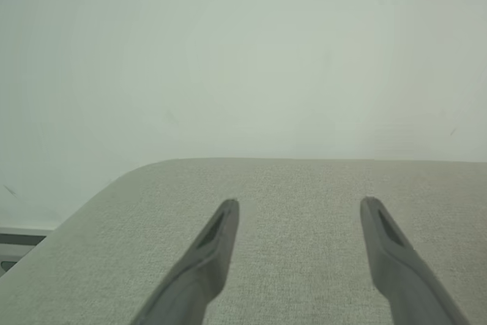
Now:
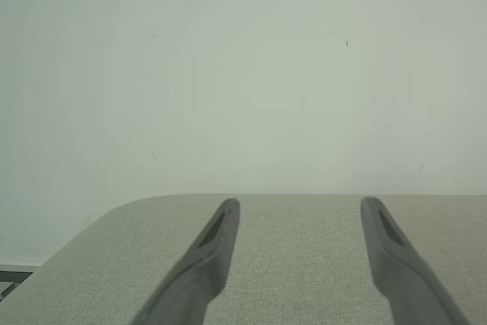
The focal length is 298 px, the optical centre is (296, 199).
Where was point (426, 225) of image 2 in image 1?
[464, 192]
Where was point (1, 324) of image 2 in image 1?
[14, 286]
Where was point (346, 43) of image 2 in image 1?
out of view
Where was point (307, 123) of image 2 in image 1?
[330, 81]
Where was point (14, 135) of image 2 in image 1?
[25, 96]
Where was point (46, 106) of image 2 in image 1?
[55, 65]
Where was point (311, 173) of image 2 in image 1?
[332, 137]
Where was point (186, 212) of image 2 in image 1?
[203, 175]
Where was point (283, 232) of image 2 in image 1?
[306, 197]
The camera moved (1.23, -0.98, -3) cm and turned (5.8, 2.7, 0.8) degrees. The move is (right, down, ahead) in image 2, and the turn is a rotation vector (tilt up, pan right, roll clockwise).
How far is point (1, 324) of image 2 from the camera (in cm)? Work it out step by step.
Match in image 1: (14, 286)
Lens distortion: too large to triangulate
Depth by eye ~ 27.5 cm
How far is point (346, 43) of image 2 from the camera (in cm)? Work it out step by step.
Match in image 1: out of view, so can't triangulate
Depth by eye ~ 56.1 cm
